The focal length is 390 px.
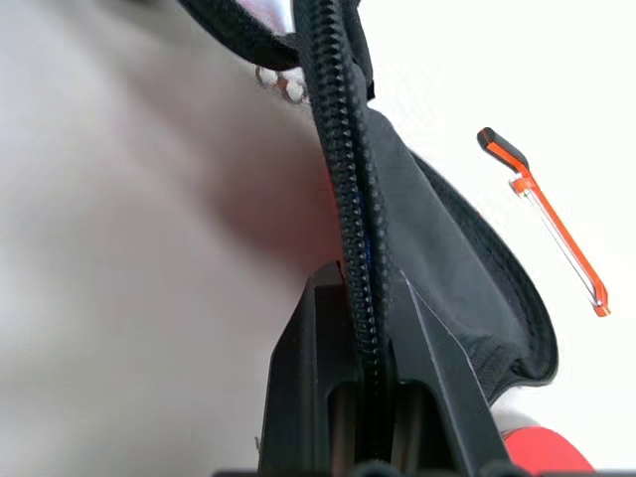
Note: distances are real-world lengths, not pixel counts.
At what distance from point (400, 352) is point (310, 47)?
50 mm

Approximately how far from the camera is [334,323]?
0.223ft

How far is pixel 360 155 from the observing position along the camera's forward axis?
0.200ft

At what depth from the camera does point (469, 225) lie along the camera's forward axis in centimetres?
26.1

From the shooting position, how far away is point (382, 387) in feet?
0.203

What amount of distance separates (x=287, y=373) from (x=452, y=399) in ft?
0.081

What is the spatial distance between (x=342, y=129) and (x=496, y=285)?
0.714ft

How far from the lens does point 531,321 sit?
254 millimetres

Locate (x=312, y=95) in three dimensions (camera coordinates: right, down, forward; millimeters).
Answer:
(0, -23, 64)

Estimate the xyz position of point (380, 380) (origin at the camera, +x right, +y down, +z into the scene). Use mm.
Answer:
(11, 22, 62)

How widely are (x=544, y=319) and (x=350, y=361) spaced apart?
0.259 m

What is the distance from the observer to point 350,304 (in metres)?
0.066

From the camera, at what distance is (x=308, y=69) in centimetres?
6.2

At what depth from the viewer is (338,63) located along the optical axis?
0.060 metres

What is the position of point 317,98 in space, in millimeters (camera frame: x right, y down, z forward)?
(1, -22, 62)

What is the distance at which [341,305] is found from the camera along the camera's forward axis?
7.1 centimetres

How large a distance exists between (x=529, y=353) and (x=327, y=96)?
0.245 metres
